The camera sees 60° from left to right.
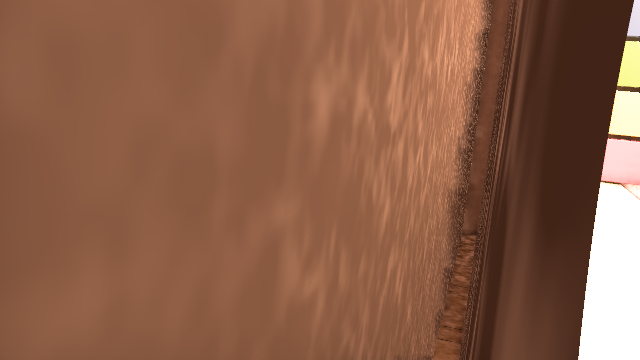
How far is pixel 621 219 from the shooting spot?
4.102ft

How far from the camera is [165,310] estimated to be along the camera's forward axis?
18.8cm

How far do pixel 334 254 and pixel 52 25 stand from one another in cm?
30.3

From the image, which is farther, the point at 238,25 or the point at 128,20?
the point at 238,25

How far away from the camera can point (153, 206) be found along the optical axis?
0.17 m

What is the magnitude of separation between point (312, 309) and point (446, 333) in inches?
83.71

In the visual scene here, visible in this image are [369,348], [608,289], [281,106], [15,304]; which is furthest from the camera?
[608,289]

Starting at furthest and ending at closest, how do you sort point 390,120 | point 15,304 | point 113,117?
point 390,120 > point 113,117 > point 15,304

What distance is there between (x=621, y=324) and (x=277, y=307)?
0.56 metres

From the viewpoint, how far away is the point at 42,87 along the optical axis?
0.406 feet

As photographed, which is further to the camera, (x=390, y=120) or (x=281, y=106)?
(x=390, y=120)

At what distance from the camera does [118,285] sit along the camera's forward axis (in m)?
0.16

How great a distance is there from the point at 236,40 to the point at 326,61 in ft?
0.39

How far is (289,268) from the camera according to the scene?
1.016 ft

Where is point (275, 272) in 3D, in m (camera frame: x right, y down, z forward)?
(-0.023, 0.048, 0.288)

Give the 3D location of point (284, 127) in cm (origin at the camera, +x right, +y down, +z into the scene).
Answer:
(-1.7, -2.6, 27.2)

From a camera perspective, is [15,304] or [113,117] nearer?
[15,304]

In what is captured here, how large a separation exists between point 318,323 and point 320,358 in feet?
0.12

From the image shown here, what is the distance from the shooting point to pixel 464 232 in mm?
3885

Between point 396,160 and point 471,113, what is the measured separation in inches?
81.12

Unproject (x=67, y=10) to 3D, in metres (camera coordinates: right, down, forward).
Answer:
(-0.058, -0.039, 0.128)

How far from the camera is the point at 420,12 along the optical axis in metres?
0.65

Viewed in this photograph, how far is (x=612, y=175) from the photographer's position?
1691 millimetres
